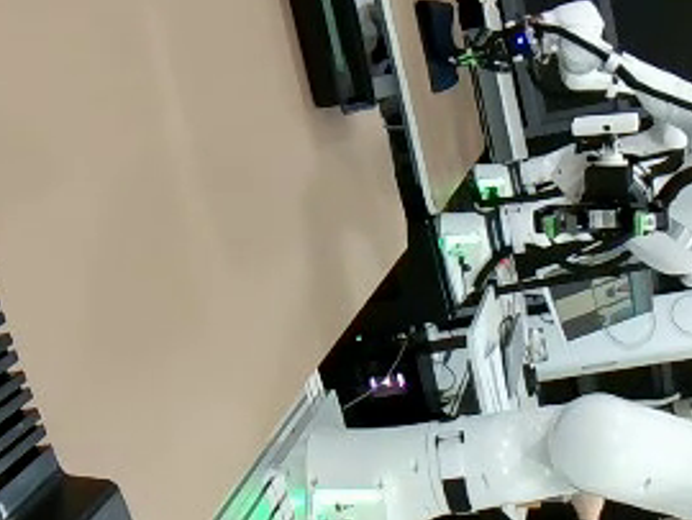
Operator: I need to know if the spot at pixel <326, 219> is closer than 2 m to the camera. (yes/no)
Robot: yes
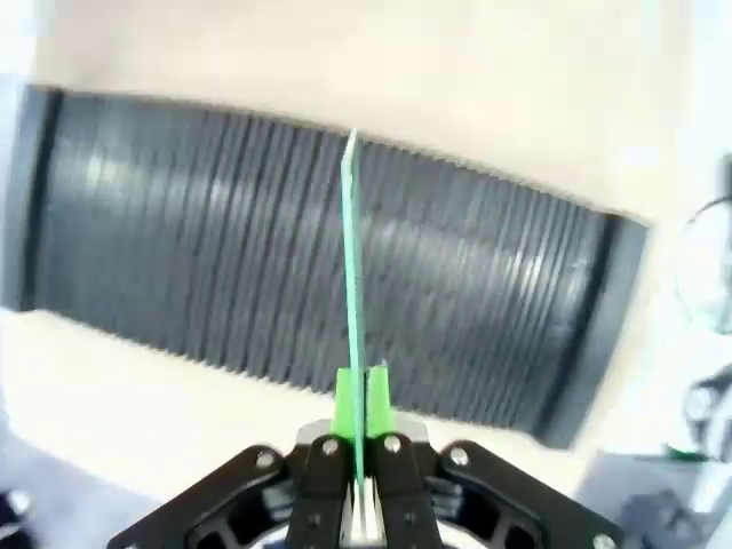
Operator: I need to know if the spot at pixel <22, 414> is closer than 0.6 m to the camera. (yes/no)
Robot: yes
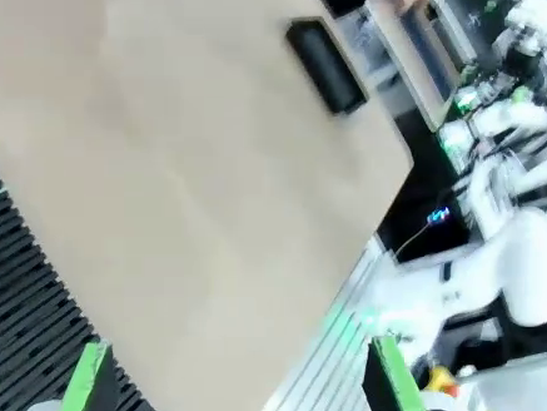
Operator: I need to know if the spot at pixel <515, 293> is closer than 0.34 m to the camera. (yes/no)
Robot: no
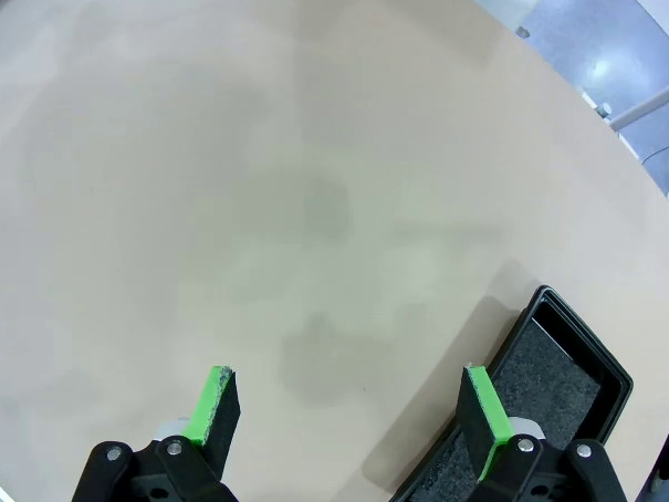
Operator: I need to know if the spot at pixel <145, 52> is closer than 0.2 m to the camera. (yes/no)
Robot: no
